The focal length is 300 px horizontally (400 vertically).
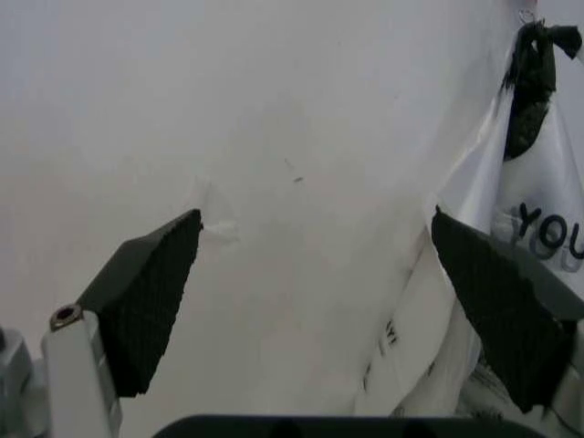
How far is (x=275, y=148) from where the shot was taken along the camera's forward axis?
15.25 inches

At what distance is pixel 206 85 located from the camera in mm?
364

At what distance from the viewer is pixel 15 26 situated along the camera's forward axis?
32.9 cm

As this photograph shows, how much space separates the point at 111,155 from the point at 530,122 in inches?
20.42

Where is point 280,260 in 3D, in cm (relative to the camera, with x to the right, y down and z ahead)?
(-1.4, 4.2, 41.5)

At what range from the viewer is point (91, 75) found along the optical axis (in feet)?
1.136

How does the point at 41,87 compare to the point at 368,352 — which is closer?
the point at 41,87

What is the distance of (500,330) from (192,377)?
1.396ft

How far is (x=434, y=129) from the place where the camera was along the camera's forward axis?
40.6 cm

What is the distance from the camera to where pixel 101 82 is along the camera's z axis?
0.349 m

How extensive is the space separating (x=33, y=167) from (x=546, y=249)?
639 millimetres

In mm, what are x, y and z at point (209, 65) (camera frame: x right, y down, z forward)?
(-100, -142, 360)

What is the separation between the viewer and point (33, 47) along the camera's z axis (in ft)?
1.096

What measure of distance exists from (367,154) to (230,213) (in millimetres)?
194

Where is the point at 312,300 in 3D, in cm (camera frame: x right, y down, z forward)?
(3.1, 8.7, 43.1)

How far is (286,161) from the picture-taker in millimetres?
392

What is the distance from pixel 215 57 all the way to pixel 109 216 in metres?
0.205

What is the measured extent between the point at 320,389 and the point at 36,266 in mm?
413

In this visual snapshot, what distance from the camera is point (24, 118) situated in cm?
34.6

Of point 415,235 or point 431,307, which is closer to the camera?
point 431,307
